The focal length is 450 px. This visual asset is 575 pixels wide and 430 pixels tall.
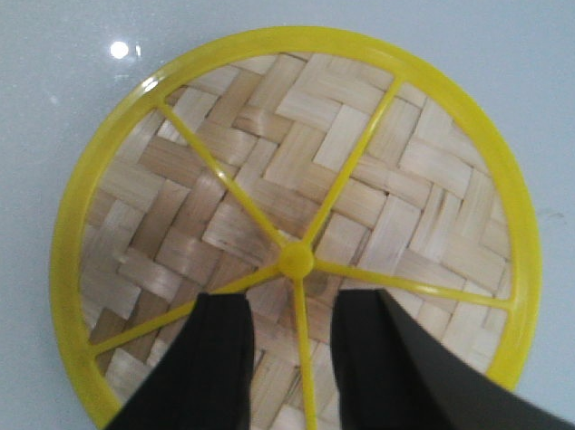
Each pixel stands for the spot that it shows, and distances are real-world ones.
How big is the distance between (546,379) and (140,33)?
10.34 inches

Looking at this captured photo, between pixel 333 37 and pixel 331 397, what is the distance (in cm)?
15.8

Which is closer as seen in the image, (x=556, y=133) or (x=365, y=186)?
(x=365, y=186)

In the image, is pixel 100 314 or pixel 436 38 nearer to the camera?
pixel 100 314

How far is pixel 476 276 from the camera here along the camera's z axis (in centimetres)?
19.3

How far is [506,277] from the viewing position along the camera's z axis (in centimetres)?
19.7

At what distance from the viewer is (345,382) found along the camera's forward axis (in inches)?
3.65

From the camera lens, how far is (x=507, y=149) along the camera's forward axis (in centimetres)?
20.4

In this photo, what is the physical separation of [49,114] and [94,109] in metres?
0.023

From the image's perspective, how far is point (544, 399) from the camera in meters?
0.214

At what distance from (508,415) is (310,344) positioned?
114mm

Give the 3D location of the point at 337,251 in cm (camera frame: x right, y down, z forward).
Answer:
(2.0, 1.5, 17.9)

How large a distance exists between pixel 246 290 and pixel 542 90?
0.595ft

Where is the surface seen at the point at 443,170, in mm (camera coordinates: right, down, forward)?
(68, -19, 195)

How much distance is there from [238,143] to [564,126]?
165mm

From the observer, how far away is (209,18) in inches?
9.04

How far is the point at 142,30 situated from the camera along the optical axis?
0.229 m

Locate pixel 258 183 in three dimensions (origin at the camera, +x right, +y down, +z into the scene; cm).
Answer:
(-1.2, -1.3, 18.6)

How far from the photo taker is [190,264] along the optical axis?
0.183m

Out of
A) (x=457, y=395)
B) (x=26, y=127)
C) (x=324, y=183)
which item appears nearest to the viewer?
(x=457, y=395)

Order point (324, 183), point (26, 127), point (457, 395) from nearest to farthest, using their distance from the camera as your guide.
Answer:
point (457, 395) → point (324, 183) → point (26, 127)

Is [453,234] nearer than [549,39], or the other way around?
[453,234]

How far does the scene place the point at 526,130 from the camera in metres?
0.227
